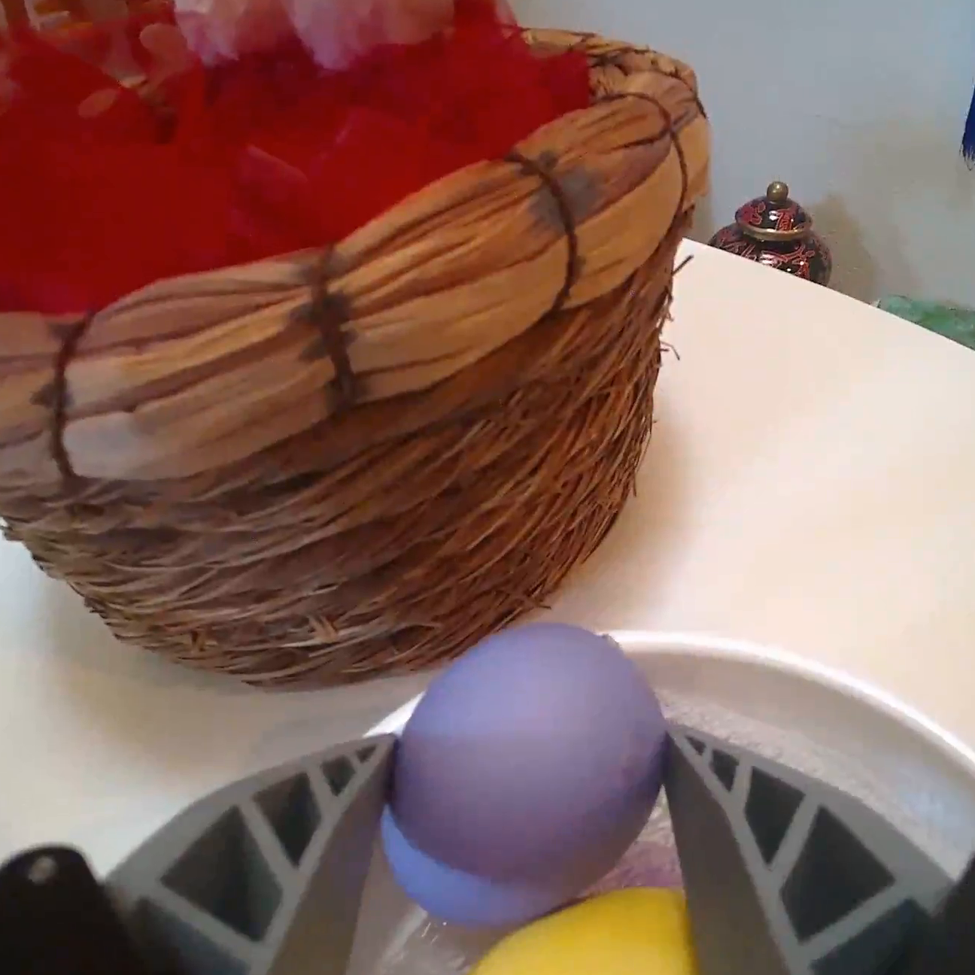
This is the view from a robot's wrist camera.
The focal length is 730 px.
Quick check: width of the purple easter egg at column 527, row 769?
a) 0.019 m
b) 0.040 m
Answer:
b) 0.040 m
